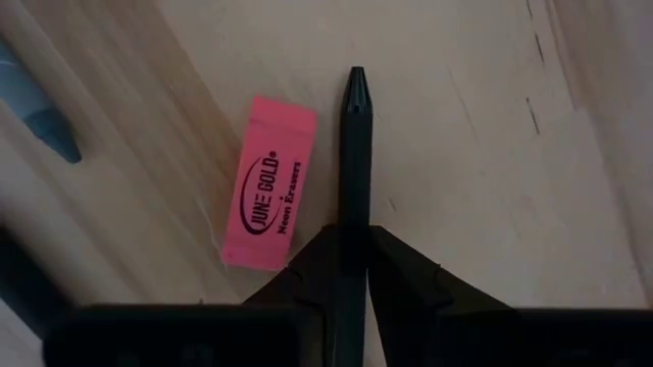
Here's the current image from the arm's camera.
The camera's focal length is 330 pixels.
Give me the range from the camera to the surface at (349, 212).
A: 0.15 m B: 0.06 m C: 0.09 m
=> C
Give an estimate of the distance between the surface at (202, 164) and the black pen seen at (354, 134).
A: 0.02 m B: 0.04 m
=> B
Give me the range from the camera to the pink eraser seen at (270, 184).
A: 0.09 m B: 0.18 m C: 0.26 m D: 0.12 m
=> A
